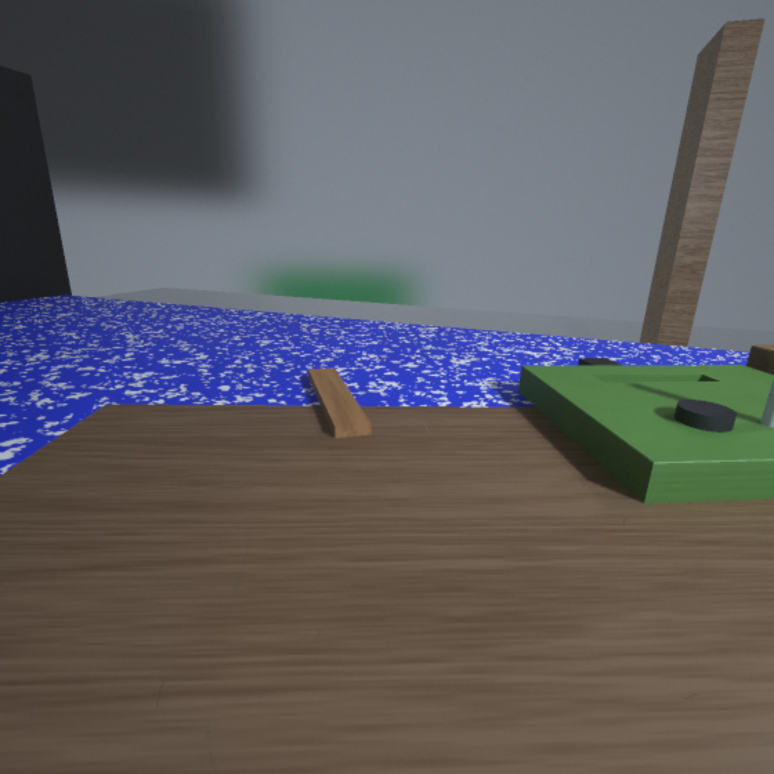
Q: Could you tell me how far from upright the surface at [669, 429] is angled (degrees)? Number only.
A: 90
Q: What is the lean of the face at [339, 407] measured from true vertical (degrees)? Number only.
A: 90
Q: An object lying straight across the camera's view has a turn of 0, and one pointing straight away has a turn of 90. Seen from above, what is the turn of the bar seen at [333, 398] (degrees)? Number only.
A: 74
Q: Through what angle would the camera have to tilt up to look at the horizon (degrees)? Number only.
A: 19
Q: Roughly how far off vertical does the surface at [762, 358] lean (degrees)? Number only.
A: 0
